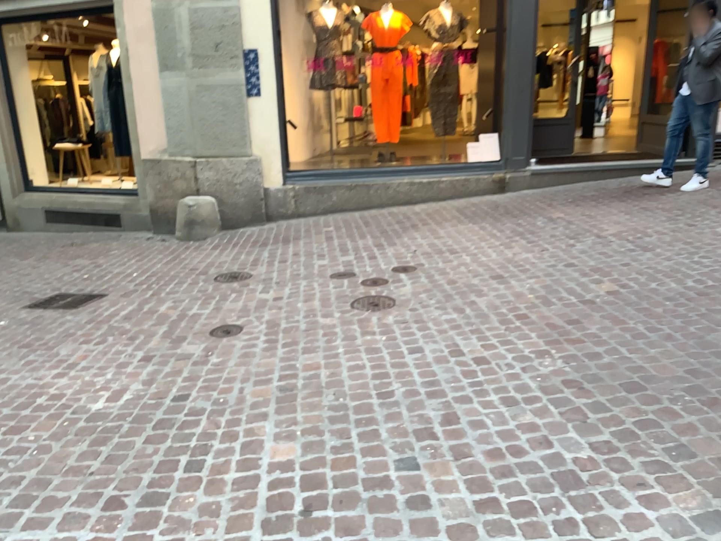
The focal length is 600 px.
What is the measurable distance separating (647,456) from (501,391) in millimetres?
656

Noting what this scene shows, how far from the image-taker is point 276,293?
4227 mm

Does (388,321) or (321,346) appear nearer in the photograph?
(321,346)

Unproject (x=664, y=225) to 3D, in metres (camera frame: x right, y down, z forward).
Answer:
(2.53, -0.37, 4.92)

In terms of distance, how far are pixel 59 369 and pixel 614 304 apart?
10.1 feet

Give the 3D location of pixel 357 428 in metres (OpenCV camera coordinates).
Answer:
(0.01, 0.63, 2.42)

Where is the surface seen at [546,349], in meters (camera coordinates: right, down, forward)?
(0.94, 0.39, 2.96)

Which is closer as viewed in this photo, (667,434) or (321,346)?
(667,434)

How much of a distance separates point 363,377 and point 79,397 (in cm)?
136

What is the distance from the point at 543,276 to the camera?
13.2 feet

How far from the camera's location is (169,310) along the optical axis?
407 centimetres

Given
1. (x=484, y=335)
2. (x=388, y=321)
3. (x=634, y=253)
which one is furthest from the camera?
(x=634, y=253)

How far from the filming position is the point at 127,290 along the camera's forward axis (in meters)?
4.62

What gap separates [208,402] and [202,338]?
848mm

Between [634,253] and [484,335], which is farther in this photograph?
[634,253]

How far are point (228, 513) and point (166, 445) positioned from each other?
21.7 inches

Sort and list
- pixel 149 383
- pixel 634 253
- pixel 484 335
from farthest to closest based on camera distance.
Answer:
1. pixel 634 253
2. pixel 484 335
3. pixel 149 383

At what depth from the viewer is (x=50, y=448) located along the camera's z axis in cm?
244

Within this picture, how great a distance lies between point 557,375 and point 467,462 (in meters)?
0.78

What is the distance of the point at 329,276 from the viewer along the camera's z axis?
4492mm

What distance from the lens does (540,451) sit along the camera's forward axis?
217cm

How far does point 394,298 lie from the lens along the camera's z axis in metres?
3.89

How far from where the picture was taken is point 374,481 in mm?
2078
